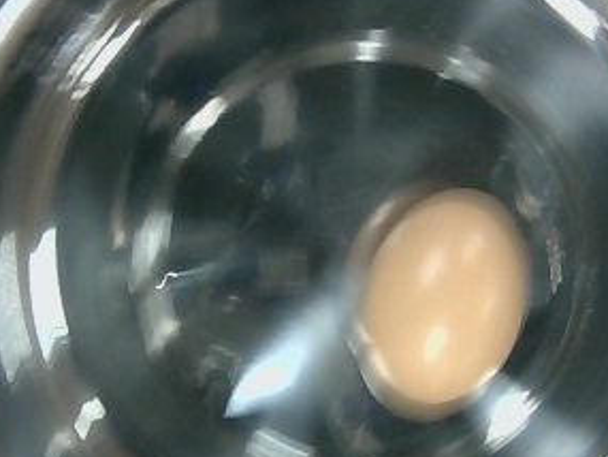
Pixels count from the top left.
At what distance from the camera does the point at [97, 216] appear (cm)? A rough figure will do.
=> Its depth is about 29 cm.
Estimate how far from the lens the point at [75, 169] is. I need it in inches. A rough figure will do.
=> Roughly 11 in.
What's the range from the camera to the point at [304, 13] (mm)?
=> Estimated at 293 mm.
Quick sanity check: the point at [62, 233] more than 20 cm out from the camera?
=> Yes
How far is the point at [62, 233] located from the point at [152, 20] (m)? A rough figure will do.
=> Straight line: 0.06 m.
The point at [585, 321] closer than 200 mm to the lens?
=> No
